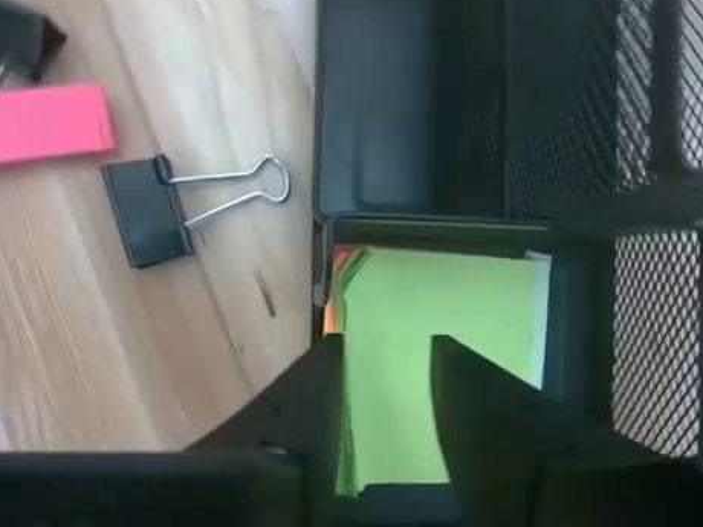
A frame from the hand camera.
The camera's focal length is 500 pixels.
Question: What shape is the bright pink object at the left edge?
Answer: The part of it in view is roughly rectangular.

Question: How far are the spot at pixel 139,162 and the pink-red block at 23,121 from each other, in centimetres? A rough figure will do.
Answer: 4cm.

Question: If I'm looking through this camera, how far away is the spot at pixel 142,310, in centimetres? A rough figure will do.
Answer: 16cm.

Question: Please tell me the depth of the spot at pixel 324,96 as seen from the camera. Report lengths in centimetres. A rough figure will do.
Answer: 16cm.

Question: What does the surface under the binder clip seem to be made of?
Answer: It seems to be made of light-coloured wood.

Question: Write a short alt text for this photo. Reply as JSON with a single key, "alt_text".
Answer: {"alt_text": "A gripper above a black desk organizer holding green paper, with a binder clip and a pink object on a wooden surface to the left."}

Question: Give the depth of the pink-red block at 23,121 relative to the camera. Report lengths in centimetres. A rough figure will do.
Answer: 15cm.

